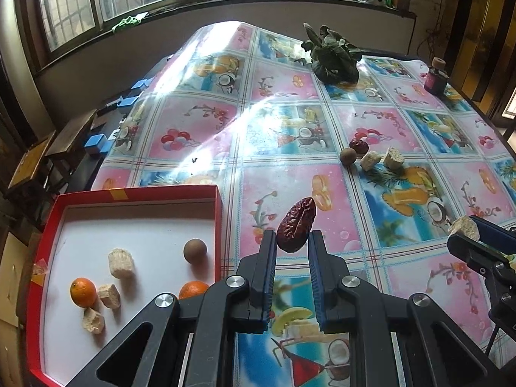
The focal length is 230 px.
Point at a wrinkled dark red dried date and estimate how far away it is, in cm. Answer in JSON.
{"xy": [296, 225], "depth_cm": 12.1}
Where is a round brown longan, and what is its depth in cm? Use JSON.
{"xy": [195, 249], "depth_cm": 20.3}
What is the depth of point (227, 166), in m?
0.304
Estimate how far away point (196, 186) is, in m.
0.242
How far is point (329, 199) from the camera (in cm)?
27.4
